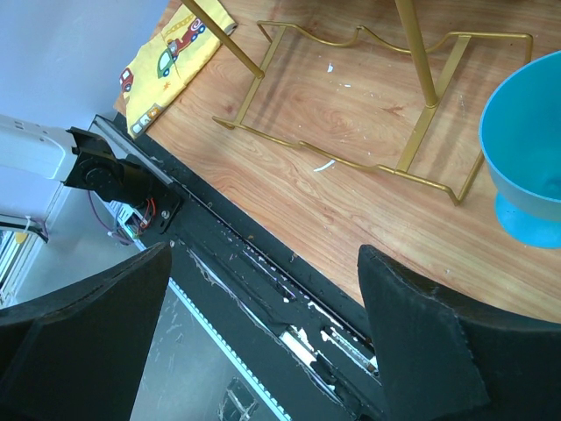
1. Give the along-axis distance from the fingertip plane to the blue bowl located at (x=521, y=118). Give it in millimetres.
91 millimetres
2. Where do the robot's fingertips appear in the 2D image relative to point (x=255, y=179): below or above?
below
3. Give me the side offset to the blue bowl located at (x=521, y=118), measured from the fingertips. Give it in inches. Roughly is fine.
right by 6 inches
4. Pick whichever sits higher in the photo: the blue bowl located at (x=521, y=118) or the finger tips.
the blue bowl located at (x=521, y=118)
